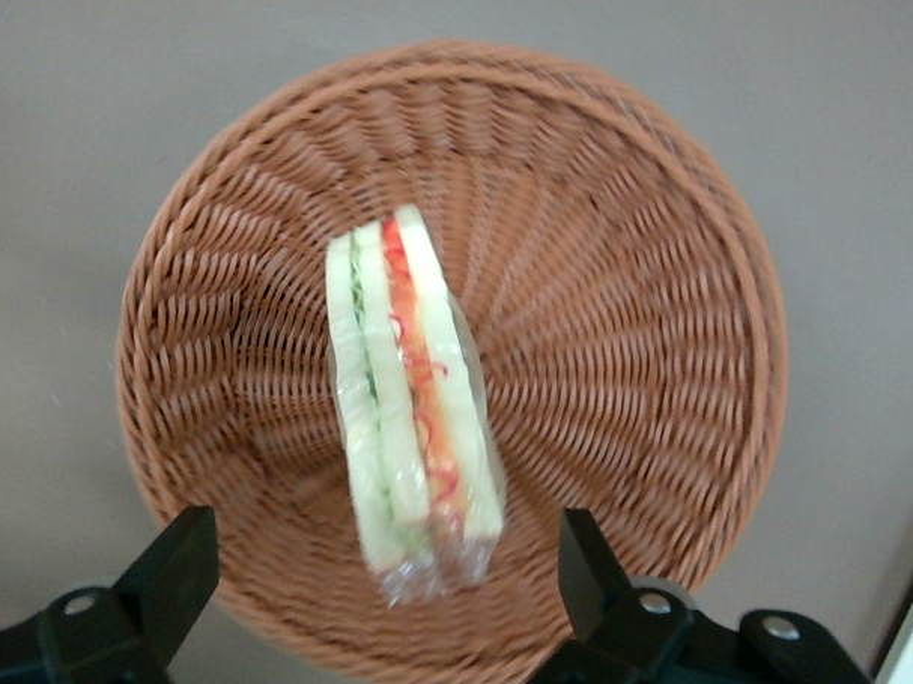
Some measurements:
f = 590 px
<question>With the round reddish-brown wicker basket located at (626, 308) as the goal, is the required motion of the sandwich to the left or to the right in the image?</question>
<answer>right</answer>
<question>Tell me whether the sandwich needs to go down or up in the image to reach the round reddish-brown wicker basket located at (626, 308).</question>
<answer>up</answer>
